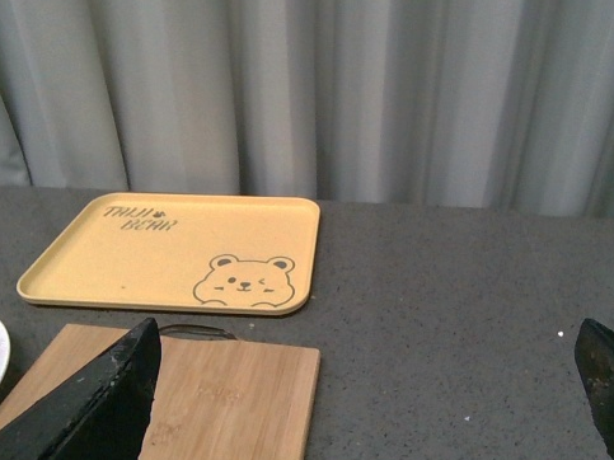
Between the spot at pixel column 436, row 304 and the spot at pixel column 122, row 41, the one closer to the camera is the spot at pixel column 436, row 304.
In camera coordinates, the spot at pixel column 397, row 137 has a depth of 67.7 centimetres.
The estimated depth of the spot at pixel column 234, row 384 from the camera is 41.2 centimetres.
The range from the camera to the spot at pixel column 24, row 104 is 69.0 centimetres.
